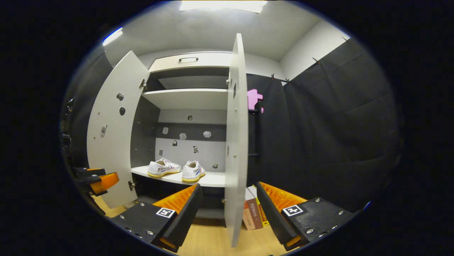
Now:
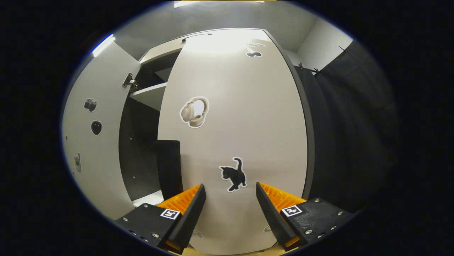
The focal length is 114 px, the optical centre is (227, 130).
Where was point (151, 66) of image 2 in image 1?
[156, 75]
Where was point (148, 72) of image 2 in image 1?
[153, 78]
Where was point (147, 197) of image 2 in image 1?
[141, 166]
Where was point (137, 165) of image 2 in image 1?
[139, 141]
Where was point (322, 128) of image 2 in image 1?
[281, 128]
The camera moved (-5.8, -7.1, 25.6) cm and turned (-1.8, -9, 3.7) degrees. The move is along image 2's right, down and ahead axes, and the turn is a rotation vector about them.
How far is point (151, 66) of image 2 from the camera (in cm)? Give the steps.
Same point in image 1: (156, 75)
Lens distortion: too large to triangulate
Estimated depth ≈ 31.9 cm
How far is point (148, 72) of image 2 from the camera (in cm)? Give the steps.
Same point in image 1: (153, 78)
Lens distortion: too large to triangulate
Estimated depth ≈ 33.4 cm
